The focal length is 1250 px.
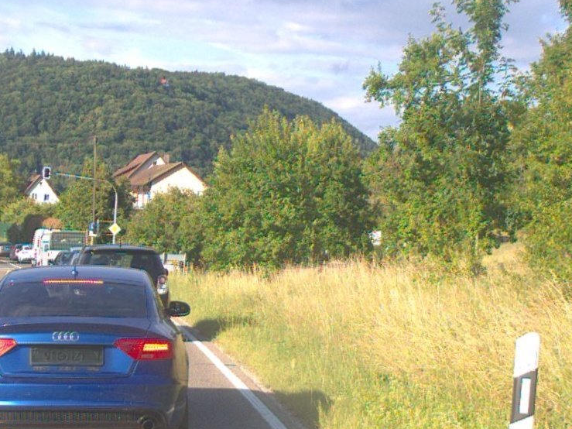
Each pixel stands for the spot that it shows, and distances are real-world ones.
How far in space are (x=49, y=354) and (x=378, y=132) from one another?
34.3 metres

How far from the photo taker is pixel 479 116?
26.2 meters

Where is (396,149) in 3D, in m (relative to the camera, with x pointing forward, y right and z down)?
(42.93, 3.71, -2.11)

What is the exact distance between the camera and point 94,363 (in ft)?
28.9

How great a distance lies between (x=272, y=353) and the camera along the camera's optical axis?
1705 cm

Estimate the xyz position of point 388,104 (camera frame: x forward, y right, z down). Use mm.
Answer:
(43894, 3534, -3638)

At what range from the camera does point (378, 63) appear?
44.0 meters

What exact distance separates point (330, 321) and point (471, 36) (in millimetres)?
7872

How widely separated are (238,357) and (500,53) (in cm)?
1152

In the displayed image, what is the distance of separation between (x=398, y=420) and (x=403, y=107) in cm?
3347

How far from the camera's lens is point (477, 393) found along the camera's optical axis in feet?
40.3

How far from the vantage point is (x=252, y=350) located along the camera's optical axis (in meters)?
18.5

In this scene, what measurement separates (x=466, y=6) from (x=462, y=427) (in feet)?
60.4

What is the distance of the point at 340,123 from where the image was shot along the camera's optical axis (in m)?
63.5

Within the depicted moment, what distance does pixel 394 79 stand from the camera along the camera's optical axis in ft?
144

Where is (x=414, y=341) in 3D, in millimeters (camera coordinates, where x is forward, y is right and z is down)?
(15028, 1522, 1438)

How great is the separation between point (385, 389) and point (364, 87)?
3283cm

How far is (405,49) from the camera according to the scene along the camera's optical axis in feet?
145
